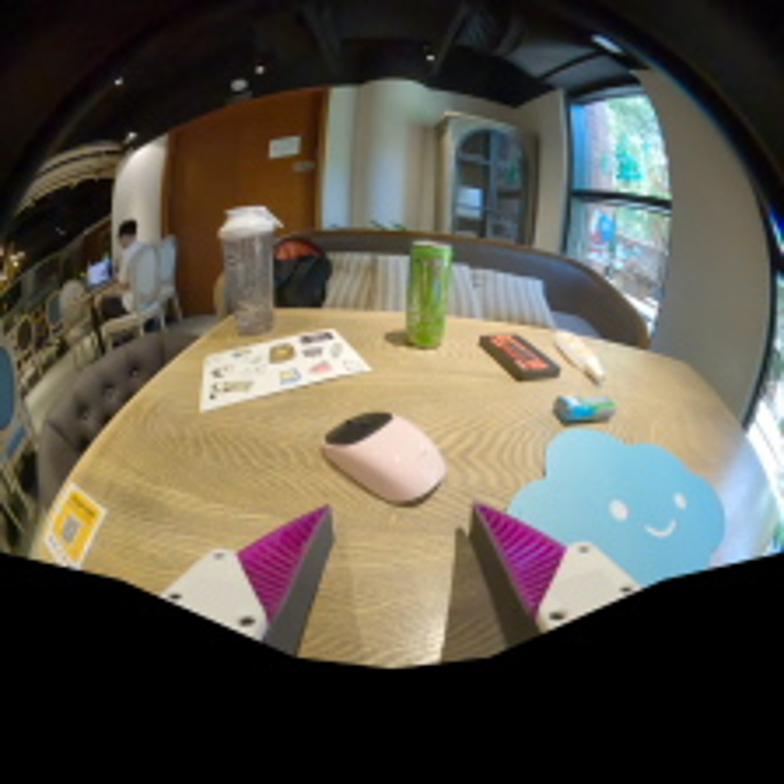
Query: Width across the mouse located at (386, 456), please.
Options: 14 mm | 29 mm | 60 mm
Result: 60 mm
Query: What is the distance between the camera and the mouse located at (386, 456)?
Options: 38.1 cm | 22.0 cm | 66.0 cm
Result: 22.0 cm
